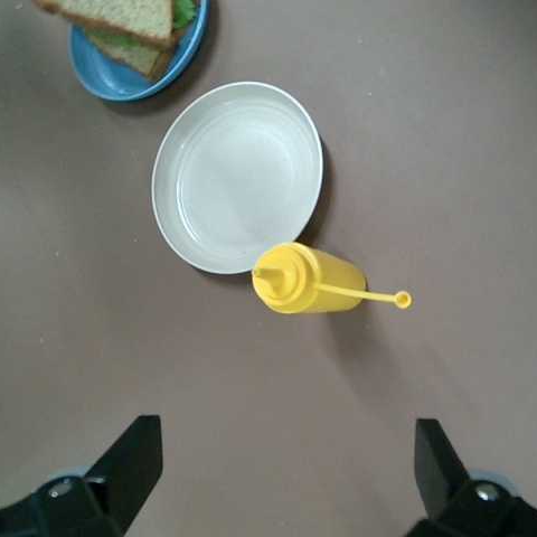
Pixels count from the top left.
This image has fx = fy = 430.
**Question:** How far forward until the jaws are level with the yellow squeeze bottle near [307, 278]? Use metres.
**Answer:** 0.115

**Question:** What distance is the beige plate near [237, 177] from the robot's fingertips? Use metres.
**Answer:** 0.343

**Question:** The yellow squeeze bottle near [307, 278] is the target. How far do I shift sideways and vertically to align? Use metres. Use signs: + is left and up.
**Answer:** -0.003, +0.042

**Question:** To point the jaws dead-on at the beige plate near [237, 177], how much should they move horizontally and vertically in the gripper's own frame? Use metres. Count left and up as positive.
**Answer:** +0.074, +0.123

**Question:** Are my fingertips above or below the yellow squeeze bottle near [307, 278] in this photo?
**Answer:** below

